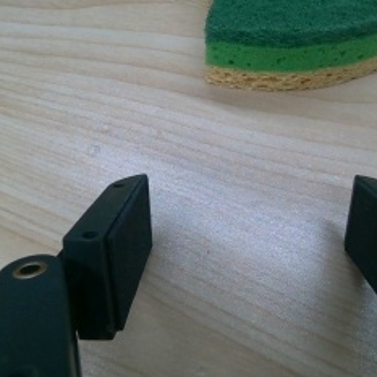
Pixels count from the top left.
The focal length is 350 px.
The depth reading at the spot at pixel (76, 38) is 15.9 centimetres.
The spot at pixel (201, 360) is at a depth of 9.4 centimetres.
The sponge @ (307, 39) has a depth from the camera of 11.5 centimetres.
